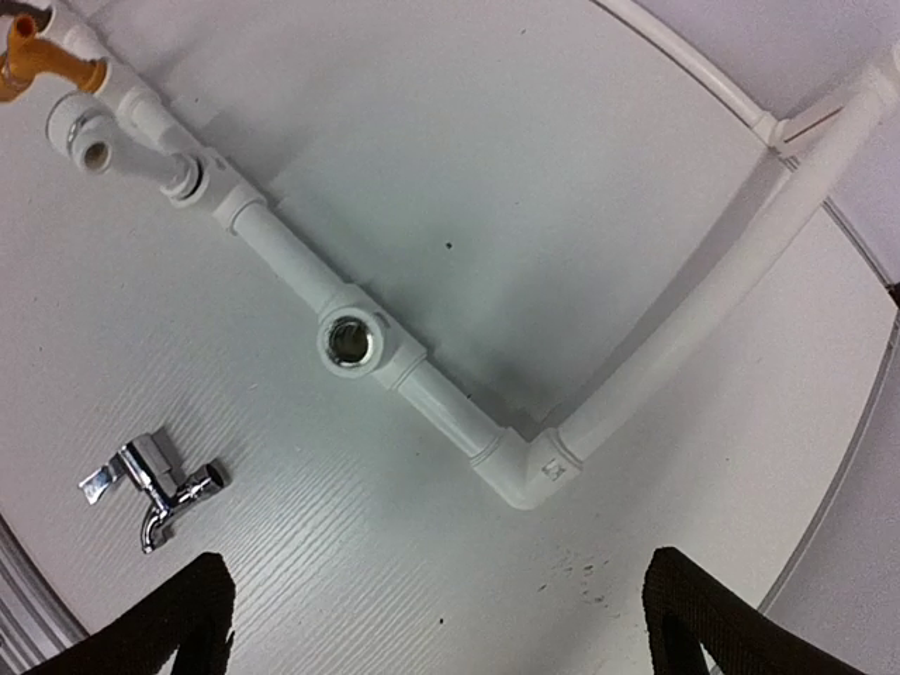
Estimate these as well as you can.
The gripper tips — how far from the silver faucet? (in centimetres) Just the number.
27.1
